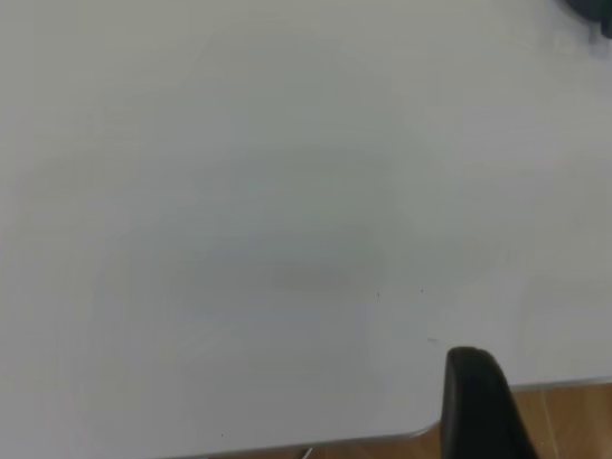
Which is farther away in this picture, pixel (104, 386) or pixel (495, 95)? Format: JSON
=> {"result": "pixel (495, 95)"}
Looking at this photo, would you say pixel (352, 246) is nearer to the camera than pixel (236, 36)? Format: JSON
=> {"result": true}
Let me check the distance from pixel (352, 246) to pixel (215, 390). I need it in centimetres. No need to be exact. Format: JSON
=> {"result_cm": 14}
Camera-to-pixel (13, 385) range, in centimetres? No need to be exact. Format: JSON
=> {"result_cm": 46}
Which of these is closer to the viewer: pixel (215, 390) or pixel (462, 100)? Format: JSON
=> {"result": "pixel (215, 390)"}
